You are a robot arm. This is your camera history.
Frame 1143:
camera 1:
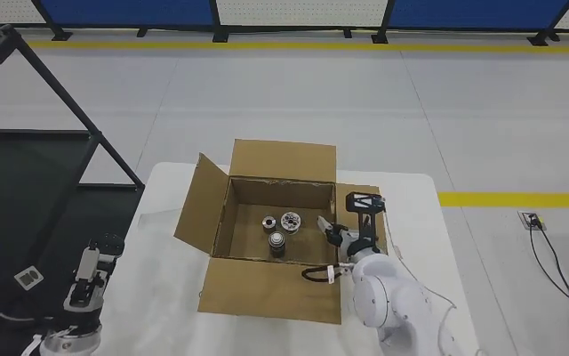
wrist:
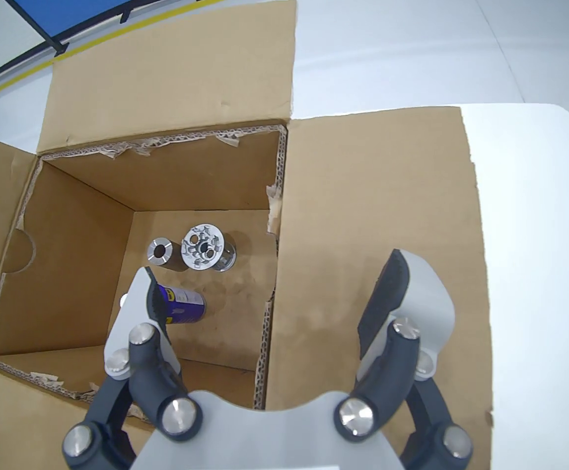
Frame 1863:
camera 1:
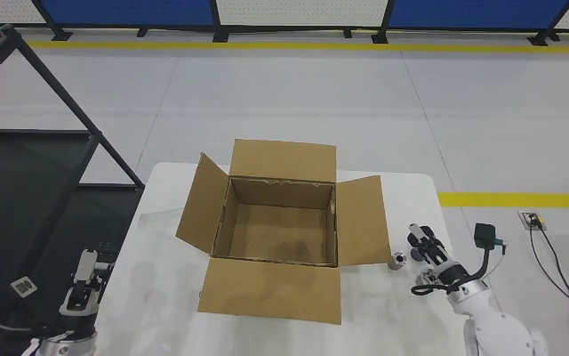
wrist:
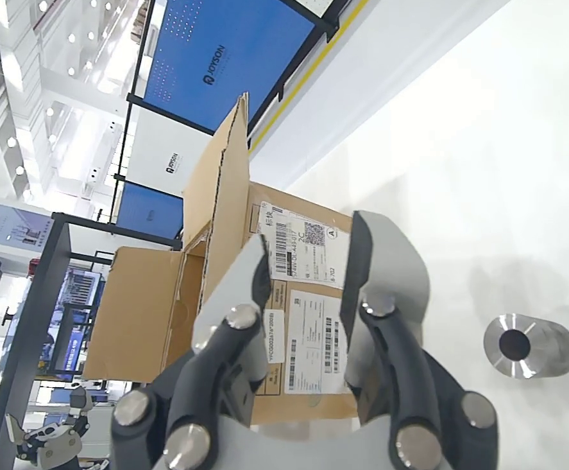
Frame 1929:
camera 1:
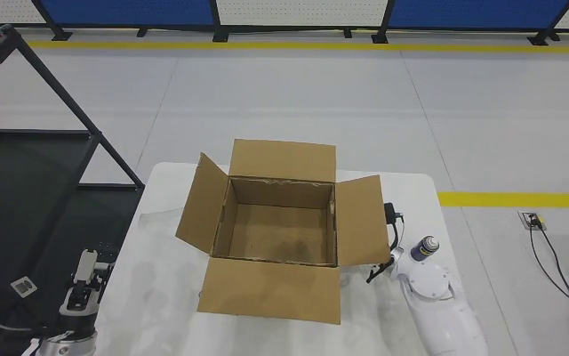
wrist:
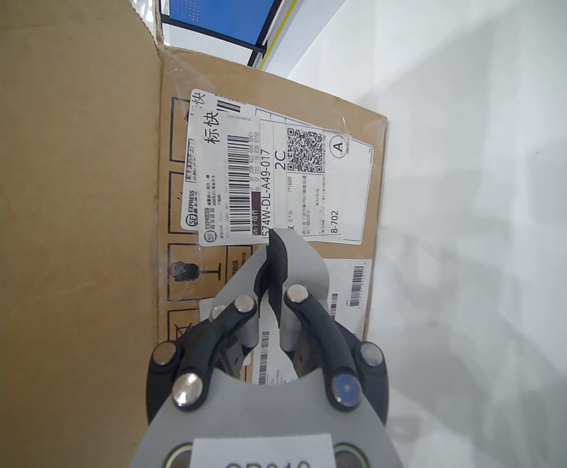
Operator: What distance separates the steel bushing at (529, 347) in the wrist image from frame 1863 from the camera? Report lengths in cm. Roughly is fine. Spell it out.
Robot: Seventeen centimetres
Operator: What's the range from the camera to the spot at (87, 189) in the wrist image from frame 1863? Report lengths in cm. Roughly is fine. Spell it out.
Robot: Five hundred forty-one centimetres
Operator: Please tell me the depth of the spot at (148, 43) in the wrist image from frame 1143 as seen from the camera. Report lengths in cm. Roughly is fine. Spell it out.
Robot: Twenty-three centimetres
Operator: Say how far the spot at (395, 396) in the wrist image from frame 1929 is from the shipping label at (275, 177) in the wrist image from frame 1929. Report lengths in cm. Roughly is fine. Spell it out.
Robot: Eighteen centimetres
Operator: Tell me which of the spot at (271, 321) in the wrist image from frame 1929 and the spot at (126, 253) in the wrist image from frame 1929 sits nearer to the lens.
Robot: The spot at (126, 253) in the wrist image from frame 1929
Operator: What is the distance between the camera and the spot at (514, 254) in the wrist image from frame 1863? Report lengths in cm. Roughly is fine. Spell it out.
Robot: Twenty-three centimetres
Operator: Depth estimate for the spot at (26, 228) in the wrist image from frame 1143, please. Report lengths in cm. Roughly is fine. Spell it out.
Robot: Twenty-five centimetres
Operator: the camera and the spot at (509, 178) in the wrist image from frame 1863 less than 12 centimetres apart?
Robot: No
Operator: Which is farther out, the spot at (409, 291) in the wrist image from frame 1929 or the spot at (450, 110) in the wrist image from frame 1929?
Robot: The spot at (409, 291) in the wrist image from frame 1929
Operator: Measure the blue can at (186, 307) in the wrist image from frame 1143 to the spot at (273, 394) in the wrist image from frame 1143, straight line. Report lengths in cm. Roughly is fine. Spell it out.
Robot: Seventeen centimetres
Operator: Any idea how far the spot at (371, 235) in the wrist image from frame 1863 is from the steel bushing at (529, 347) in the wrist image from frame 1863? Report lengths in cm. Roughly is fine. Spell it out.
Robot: Fifteen centimetres
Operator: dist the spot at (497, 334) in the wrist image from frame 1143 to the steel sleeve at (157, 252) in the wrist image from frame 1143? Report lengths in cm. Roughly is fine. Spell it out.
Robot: Forty-two centimetres
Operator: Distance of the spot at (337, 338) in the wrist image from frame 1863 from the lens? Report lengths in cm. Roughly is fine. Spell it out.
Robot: Thirty-five centimetres
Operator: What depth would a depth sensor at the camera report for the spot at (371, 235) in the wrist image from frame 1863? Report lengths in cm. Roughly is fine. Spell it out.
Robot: Ten centimetres
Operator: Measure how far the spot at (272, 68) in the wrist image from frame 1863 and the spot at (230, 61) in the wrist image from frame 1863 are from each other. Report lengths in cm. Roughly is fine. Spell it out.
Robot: Thirty-five centimetres
